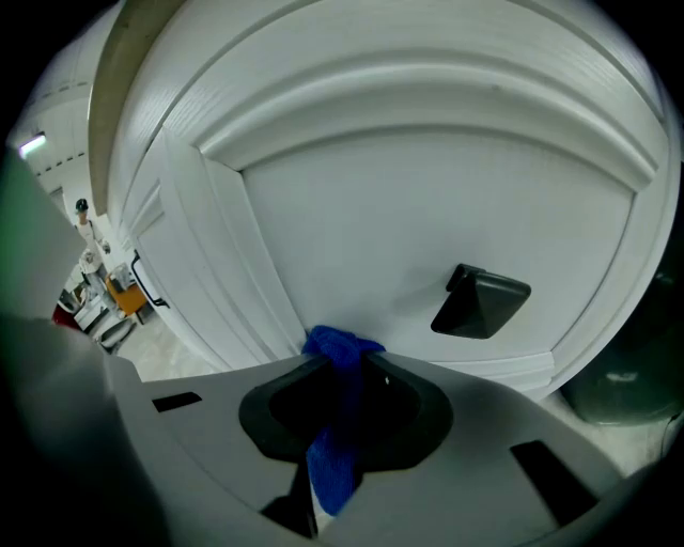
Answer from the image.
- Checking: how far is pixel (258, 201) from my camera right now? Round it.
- 2 in
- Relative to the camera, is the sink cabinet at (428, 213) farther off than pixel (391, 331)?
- no
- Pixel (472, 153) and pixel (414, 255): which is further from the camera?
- pixel (414, 255)
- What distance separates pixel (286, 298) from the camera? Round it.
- 3 in
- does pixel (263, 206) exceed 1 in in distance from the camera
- yes
